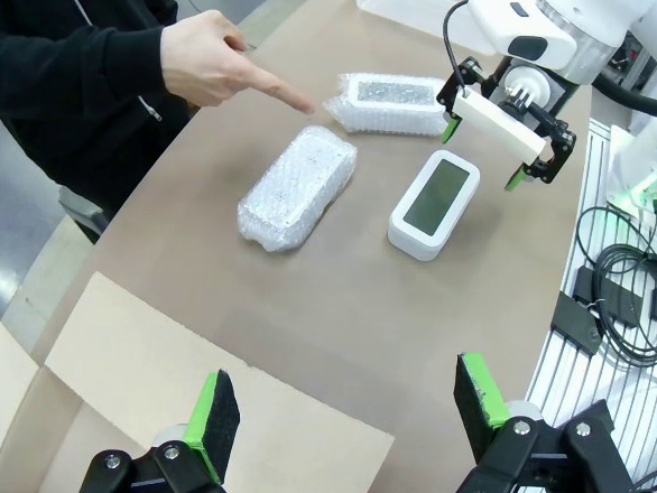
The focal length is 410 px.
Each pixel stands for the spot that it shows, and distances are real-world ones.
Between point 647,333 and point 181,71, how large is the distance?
2.726ft

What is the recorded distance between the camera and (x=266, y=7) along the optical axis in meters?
2.30

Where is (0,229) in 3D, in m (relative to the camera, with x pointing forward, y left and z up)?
(1.563, 1.648, 0.100)

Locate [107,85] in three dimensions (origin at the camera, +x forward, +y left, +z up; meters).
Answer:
(0.362, 0.234, 0.172)

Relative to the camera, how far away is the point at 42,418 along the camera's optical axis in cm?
35.8

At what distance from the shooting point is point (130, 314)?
14.27 inches

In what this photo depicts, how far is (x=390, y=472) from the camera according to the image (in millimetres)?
391

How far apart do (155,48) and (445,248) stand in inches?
16.05

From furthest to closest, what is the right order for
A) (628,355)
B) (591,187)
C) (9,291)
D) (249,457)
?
(9,291) → (591,187) → (628,355) → (249,457)

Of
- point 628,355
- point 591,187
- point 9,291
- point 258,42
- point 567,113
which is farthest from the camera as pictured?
point 258,42

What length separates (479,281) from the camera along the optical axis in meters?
0.48

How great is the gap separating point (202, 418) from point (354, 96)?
1.681ft

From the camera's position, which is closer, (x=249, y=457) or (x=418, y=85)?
(x=249, y=457)

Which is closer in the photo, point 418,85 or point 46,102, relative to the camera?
point 46,102

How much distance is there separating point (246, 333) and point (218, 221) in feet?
0.52

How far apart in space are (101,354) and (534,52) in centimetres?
46.7

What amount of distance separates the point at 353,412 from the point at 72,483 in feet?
1.23

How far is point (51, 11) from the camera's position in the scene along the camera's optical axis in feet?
1.27

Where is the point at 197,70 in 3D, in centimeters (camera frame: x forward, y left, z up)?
(36.2, 12.9, 17.5)

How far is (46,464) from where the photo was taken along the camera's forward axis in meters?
0.38

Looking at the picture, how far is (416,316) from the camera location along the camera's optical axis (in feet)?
1.52

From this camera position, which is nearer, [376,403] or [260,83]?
[260,83]

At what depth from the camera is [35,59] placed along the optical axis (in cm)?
33.3
